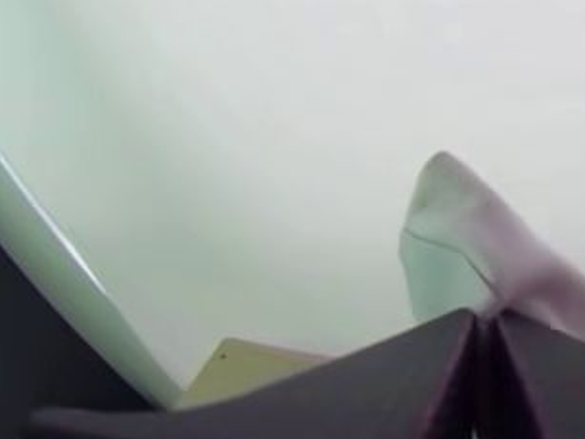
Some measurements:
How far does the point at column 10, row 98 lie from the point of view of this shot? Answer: about 79.3 cm
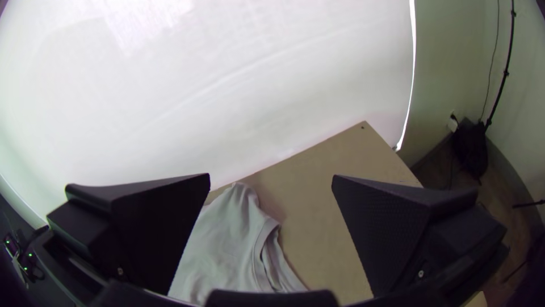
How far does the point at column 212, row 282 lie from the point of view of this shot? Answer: about 29.3 cm
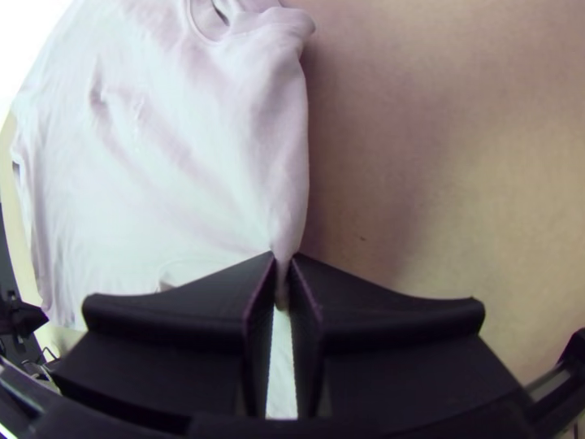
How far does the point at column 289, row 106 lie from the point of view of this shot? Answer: about 12.7 cm
